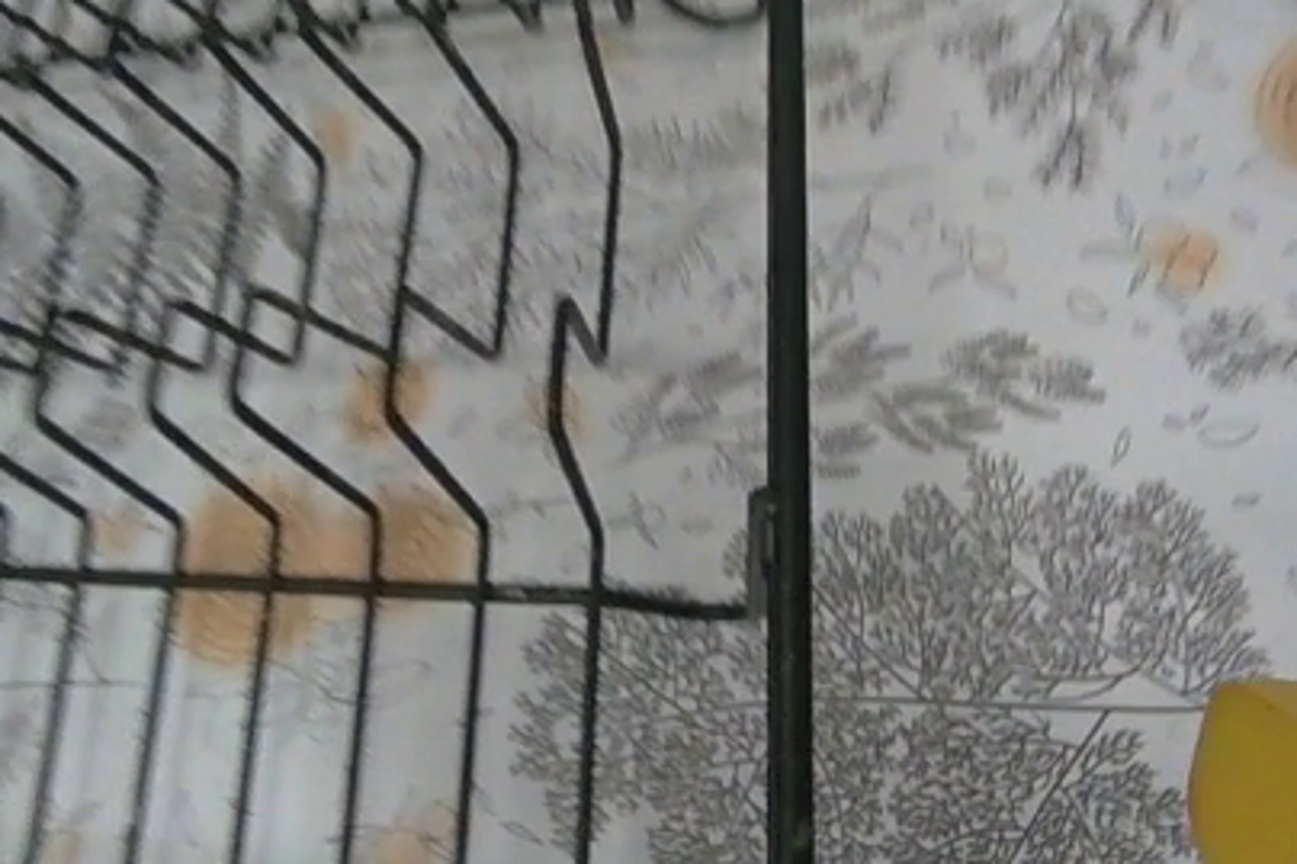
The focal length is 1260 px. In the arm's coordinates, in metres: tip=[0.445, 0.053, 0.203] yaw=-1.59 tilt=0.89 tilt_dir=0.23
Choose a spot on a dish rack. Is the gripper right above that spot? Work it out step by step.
Dish rack: at (69, 72)
Spot straight below the gripper: (831, 792)
Error right in the image ≈ -0.214 m
Error up in the image ≈ 0.213 m
Image right, in the arm's axes = (cos(yaw), sin(yaw)) = (cos(-1.59), sin(-1.59)) = (-0.019, -1.000)
Image up, in the arm's axes = (-sin(yaw), cos(yaw)) = (1.000, -0.019)
Move = error right * image right + error up * image up = -0.214 * (-0.019, -1.000) + 0.213 * (1.000, -0.019) = (0.217, 0.210) m
New position = tip + move = (0.445, 0.053) + (0.217, 0.210) = (0.662, 0.263) m
Length of the move = sqrt(0.217^2 + 0.210^2) = 0.302 m
Lined up (within 0.02 m)? 0.302 >= 0.02, so no
